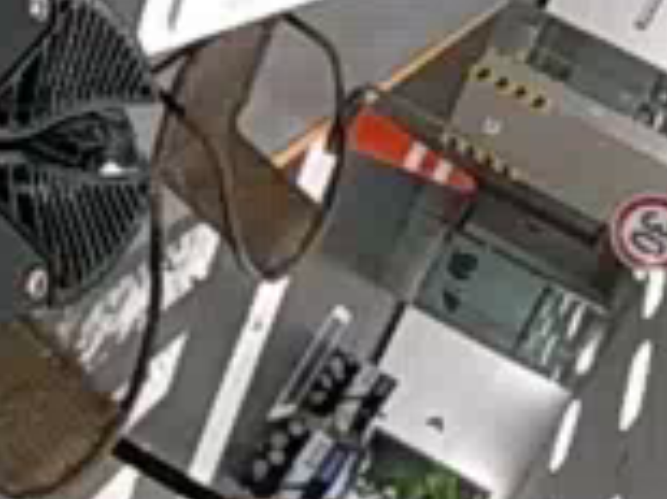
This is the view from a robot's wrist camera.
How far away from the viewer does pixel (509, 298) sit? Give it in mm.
10870 millimetres
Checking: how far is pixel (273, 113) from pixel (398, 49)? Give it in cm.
173.5 centimetres
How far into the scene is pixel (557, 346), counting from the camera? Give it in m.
10.836 metres
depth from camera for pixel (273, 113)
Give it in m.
4.287 metres
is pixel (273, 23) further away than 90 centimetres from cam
yes
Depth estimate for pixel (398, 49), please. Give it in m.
5.754 metres
